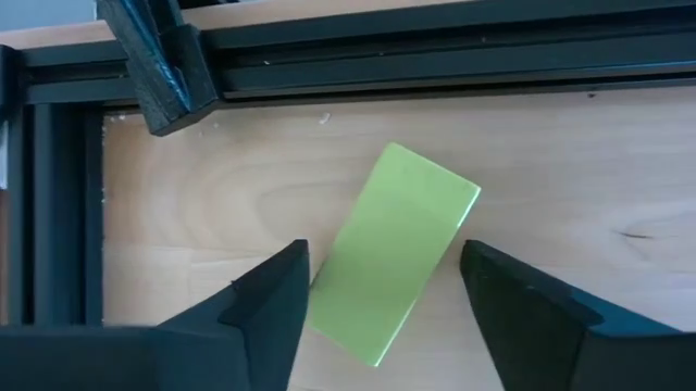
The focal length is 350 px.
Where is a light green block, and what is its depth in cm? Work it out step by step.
Location: (417, 199)
Endpoints: (334, 340), (435, 164)
Apparent size = sqrt((435 - 334)**2 + (340 - 164)**2) = 203 px
Actual size ~ 5.7 cm
Distance from the camera = focal length * actual size / apparent size = 350 * 5.7 / 203 = 9.8 cm
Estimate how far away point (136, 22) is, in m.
0.090
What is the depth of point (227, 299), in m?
0.069
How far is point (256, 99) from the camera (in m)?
0.115
